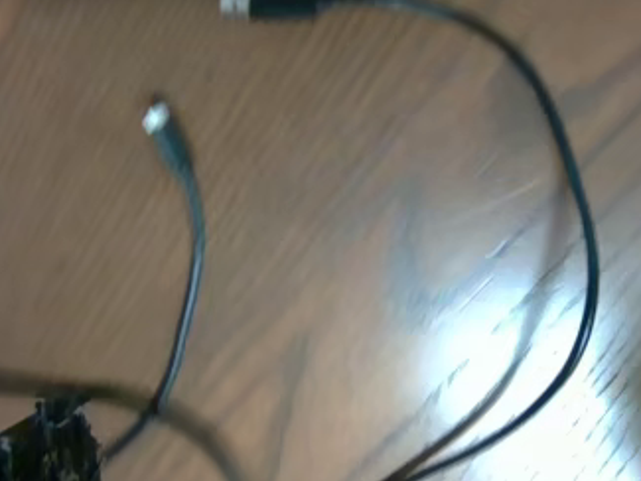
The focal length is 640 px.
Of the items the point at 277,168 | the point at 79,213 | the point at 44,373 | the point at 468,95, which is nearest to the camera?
the point at 468,95

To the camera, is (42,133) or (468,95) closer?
(468,95)

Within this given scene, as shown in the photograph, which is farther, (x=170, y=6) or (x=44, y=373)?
(x=44, y=373)

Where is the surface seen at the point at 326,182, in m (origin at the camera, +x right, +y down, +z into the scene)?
(0.004, -0.026, 0.281)

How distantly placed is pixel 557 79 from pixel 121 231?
0.204 meters

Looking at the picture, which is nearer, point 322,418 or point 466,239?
point 466,239

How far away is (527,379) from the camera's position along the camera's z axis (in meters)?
0.285

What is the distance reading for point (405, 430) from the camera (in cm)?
30.1

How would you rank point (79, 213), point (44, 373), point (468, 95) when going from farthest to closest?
point (44, 373), point (79, 213), point (468, 95)

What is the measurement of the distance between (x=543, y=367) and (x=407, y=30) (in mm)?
160

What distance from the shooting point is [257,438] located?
12.43 inches

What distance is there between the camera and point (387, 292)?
11.31 inches

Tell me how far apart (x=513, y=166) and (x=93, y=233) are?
0.191 meters

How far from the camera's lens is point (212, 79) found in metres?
0.280

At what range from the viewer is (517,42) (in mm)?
253

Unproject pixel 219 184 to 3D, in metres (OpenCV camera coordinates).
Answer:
(-0.043, -0.025, 0.290)

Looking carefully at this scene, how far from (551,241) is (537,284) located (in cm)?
2.0

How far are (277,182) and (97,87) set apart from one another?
0.089 m

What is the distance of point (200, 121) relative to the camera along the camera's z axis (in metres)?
0.286

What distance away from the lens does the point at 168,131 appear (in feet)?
0.943

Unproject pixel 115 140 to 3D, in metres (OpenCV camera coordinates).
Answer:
(-0.089, -0.044, 0.295)

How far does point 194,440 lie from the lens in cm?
32.2

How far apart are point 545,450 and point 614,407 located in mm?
38
